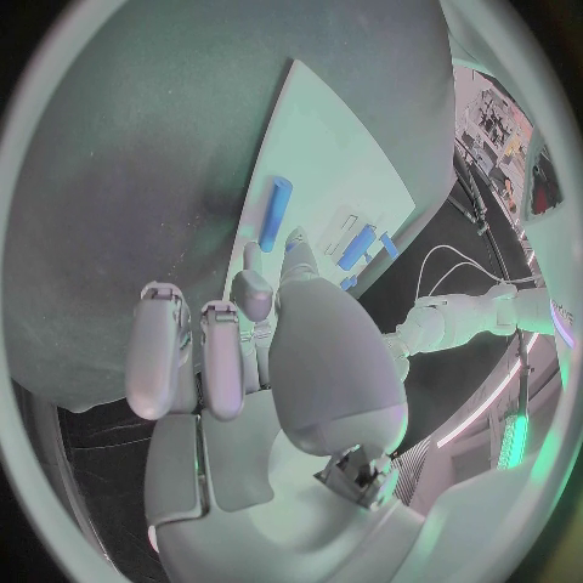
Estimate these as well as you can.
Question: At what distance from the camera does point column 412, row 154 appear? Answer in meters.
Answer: 0.154

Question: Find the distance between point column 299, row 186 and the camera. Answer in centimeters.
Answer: 12.0

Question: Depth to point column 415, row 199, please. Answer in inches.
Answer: 10.5

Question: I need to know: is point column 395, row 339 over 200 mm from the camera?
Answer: Yes

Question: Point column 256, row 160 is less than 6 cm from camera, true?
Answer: No

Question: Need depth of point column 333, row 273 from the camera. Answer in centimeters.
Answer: 29.6

